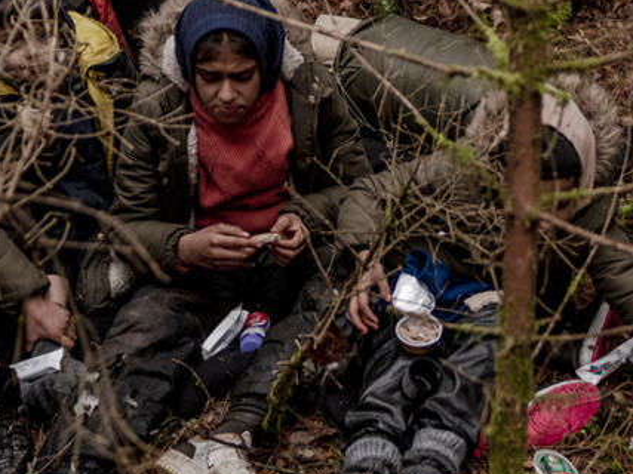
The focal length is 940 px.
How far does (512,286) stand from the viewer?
2111mm

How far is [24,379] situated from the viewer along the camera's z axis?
435 centimetres

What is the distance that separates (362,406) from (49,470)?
1.18 m

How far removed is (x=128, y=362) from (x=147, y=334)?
0.16 m

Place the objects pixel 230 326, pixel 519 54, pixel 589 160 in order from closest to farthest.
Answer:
pixel 519 54 < pixel 589 160 < pixel 230 326

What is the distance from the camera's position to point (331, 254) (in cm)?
439

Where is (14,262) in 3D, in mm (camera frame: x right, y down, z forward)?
(-1342, 97, 4619)

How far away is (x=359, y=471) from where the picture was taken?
3575 mm

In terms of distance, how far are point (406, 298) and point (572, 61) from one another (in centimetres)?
211

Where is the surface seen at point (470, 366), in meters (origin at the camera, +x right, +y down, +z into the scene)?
(0.63, 0.52, 3.82)

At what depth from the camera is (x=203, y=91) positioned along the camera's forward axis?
13.4 ft

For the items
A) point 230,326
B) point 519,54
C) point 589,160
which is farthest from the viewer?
point 230,326

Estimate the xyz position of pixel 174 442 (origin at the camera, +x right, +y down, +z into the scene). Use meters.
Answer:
(-0.54, 0.81, 4.05)

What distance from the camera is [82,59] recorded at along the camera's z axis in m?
4.69

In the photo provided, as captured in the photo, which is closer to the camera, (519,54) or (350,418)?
(519,54)

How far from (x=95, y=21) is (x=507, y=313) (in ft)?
11.6

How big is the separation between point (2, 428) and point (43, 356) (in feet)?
1.26

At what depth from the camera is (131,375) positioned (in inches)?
162

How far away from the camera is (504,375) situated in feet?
7.20

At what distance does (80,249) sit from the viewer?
4804 millimetres

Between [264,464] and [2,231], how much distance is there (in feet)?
5.85

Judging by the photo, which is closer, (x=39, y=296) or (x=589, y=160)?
(x=589, y=160)
